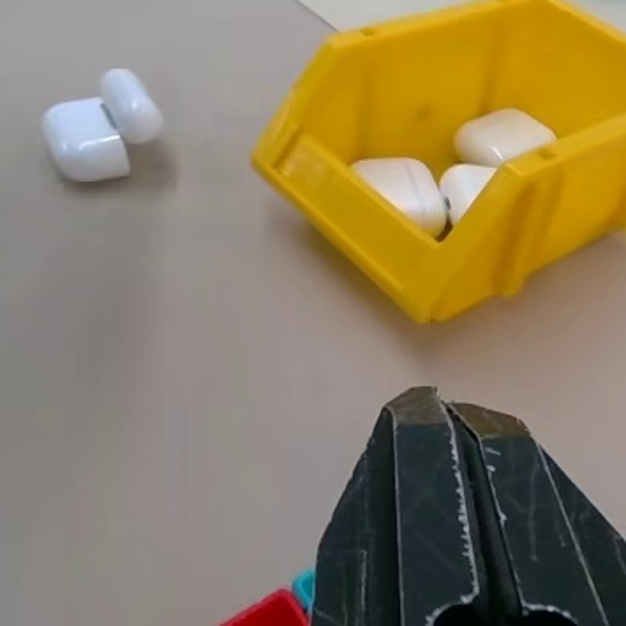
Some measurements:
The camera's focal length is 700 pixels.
is the bright yellow open-top plastic bin thinner than 40 cm across
Answer yes or no. Yes.
